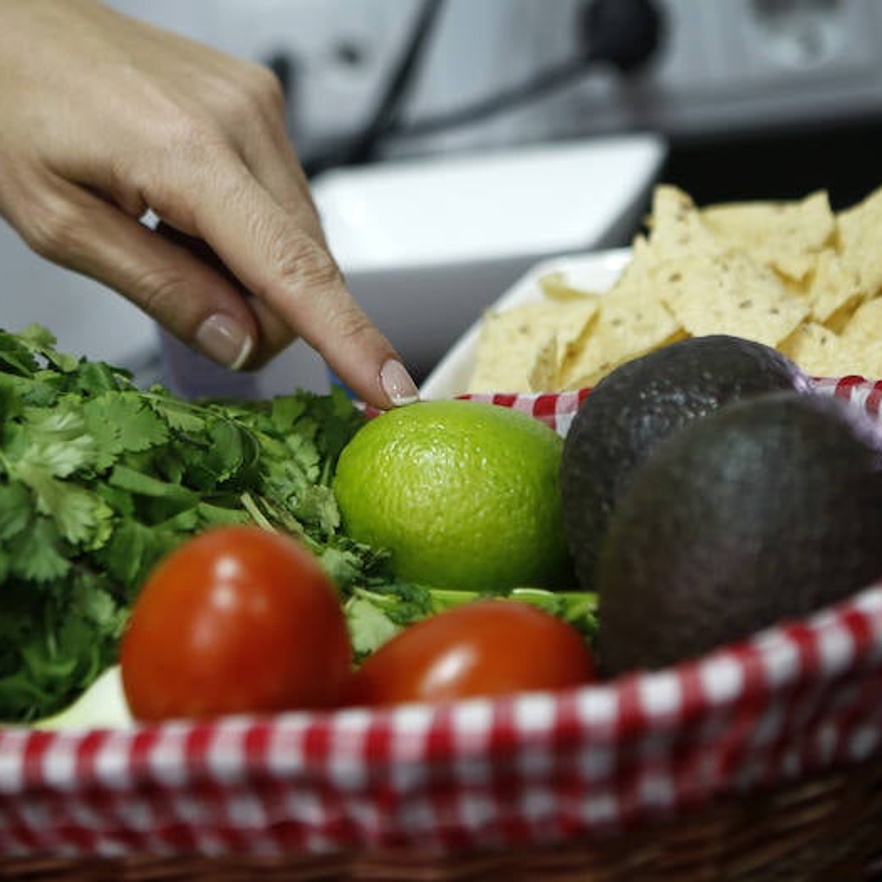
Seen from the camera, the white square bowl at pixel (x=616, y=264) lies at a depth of 0.881 meters.
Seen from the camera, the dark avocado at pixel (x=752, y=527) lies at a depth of 0.481 meters.
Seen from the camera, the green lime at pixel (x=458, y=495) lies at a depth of 0.599 meters.
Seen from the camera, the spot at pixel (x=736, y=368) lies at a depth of 0.559 meters.
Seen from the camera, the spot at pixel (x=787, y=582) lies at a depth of 0.478 meters.
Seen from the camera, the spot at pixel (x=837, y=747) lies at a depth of 0.465 meters.
